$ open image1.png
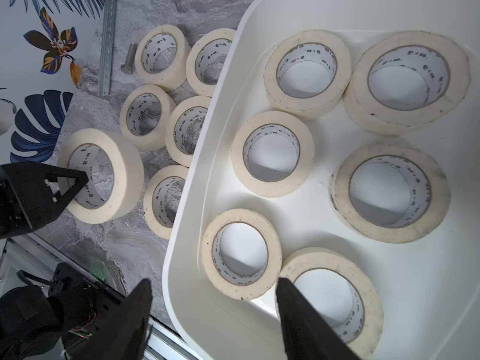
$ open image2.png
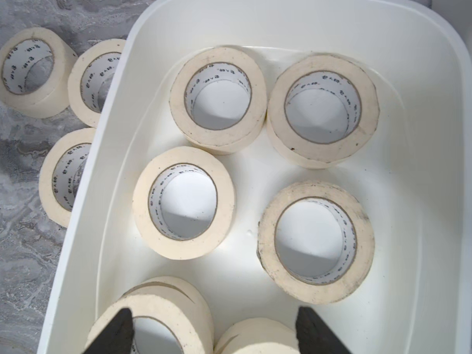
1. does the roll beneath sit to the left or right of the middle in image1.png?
right
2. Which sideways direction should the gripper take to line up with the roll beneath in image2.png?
right
